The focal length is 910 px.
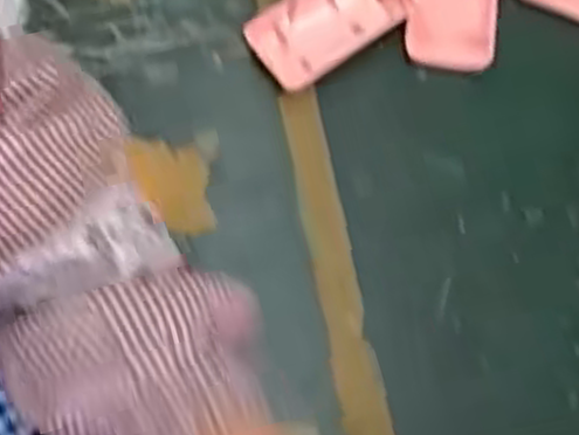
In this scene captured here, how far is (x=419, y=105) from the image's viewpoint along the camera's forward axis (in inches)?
19.45

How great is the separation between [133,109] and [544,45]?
0.739 feet

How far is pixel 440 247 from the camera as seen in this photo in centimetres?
47.8

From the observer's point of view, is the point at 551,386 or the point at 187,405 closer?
the point at 187,405

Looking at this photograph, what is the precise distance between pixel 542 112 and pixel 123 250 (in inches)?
10.86

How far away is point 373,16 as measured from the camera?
0.49 m

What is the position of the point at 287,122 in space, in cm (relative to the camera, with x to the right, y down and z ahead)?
(-0.2, -5.1, 48.5)

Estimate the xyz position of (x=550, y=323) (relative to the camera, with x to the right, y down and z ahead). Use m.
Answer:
(0.124, 0.049, 0.464)

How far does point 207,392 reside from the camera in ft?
0.98

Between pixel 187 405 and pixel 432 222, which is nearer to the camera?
pixel 187 405

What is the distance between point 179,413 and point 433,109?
0.846ft

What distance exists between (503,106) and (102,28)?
22.3 centimetres

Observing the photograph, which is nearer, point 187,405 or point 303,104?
point 187,405

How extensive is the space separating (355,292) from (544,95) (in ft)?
0.49

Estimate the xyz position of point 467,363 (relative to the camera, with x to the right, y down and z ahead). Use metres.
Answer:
(0.084, 0.068, 0.459)

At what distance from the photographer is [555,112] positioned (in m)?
0.50

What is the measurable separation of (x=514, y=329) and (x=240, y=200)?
14.8cm

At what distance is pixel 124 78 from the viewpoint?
49.1 centimetres

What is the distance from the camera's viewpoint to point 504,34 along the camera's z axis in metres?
0.50

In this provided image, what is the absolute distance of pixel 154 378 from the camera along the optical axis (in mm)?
297

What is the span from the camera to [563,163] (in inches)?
19.33
